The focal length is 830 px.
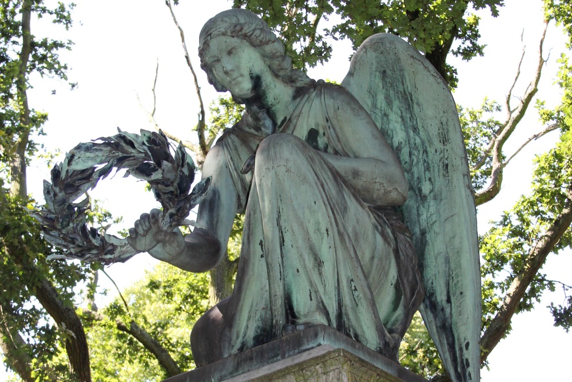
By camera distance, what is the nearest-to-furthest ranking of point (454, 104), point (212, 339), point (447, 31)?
1. point (212, 339)
2. point (454, 104)
3. point (447, 31)

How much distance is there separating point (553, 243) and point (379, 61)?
29.4 ft

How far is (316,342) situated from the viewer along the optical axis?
2.79 m

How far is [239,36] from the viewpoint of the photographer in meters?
3.66

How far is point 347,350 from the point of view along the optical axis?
2.71 m

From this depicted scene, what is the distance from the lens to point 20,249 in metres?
11.0

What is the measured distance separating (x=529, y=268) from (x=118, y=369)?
1162 cm

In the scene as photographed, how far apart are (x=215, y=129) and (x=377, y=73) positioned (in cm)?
1295

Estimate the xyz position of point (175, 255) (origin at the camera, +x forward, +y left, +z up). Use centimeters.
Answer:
(335, 44, -26)

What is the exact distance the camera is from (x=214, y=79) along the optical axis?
377 centimetres

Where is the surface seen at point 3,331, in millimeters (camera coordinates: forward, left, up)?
(10219, 3467, -1728)

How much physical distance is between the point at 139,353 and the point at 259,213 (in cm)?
1352

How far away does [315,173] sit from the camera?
316 centimetres

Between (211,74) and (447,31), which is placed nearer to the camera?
(211,74)

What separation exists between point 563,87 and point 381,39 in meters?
10.5

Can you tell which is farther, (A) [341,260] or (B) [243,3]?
(B) [243,3]

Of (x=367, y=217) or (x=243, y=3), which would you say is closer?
(x=367, y=217)

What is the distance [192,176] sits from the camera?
3.16 metres

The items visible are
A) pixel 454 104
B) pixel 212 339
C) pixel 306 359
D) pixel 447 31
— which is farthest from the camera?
pixel 447 31

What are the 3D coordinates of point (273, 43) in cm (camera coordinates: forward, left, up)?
(373, 6, 66)

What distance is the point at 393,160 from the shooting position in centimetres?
352

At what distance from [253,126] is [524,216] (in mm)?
9591

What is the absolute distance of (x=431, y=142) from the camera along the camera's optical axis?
3893 mm
